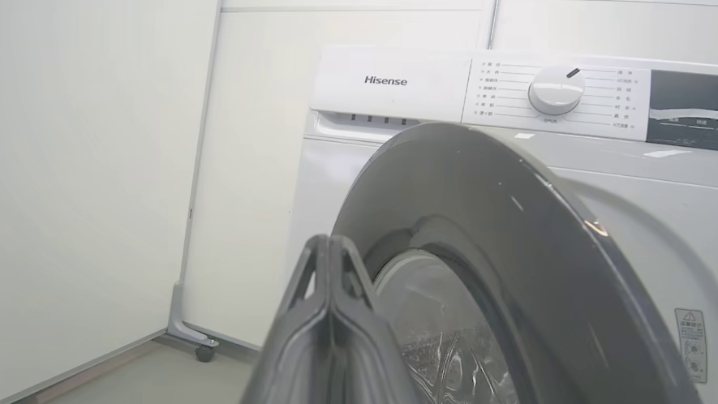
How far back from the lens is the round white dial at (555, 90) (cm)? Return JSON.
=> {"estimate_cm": 39.7}
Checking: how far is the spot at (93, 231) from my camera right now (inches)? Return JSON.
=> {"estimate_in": 29.8}
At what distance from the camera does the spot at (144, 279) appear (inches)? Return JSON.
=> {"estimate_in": 35.4}
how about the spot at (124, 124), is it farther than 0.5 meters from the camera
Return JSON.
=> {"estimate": true}
